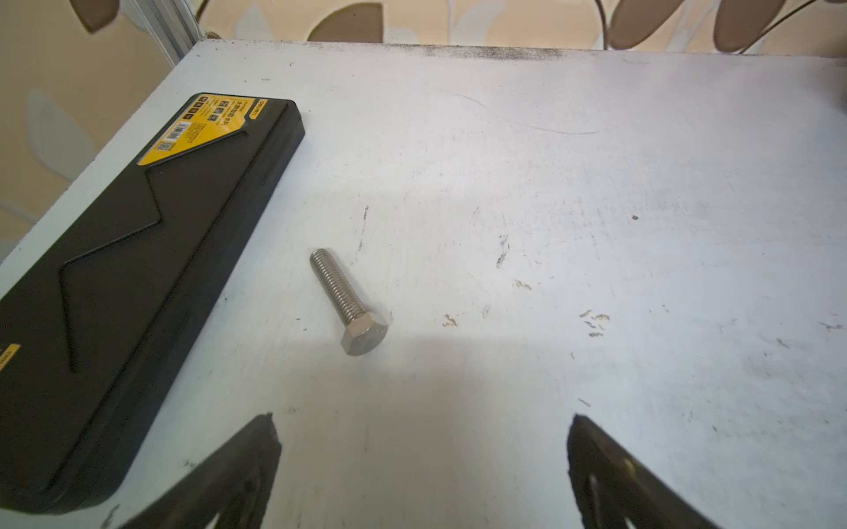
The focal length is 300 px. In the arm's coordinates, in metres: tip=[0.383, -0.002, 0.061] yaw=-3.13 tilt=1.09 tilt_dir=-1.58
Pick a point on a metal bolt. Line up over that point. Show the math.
Metal bolt: pixel (366, 327)
Going straight down, the gripper lands at: (418, 448)
Error right in the picture ≈ -0.026 m
Error up in the picture ≈ 0.046 m
Picture right, in the arm's axes = (cos(yaw), sin(yaw)) = (cos(-3.13), sin(-3.13)) = (-1.000, -0.012)
Picture up, in the arm's axes = (-sin(yaw), cos(yaw)) = (0.012, -1.000)
Move = error right × picture right + error up × picture up = -0.026 × (-1.000, -0.012) + 0.046 × (0.012, -1.000) = (0.027, -0.046) m
Target = tip + move = (0.383, -0.002) + (0.027, -0.046) = (0.410, -0.048) m
Length of the move = √(0.027² + (-0.046)²) = 0.053 m
Already lined up (within 0.02 m)? 0.053 ≥ 0.02, so no
